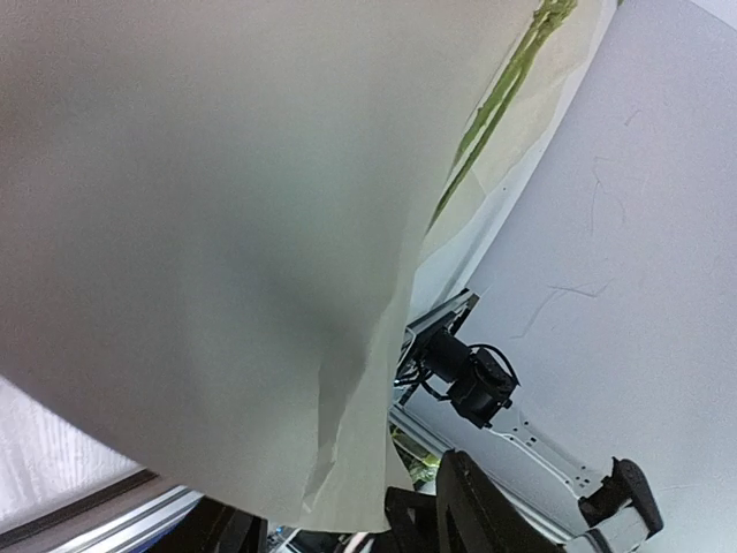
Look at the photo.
Prompt: Report the depth value at the spot at pixel column 591, row 348. A rough figure will do.
Response: Roughly 25 in

Prompt: How far away does the spot at pixel column 455, row 333 sit from the point where this was shot? A rough figure will do.
Response: Roughly 29 in

Prompt: Estimate how far from the lens the spot at pixel column 640, row 322 is. A rough figure will do.
Response: Roughly 23 in

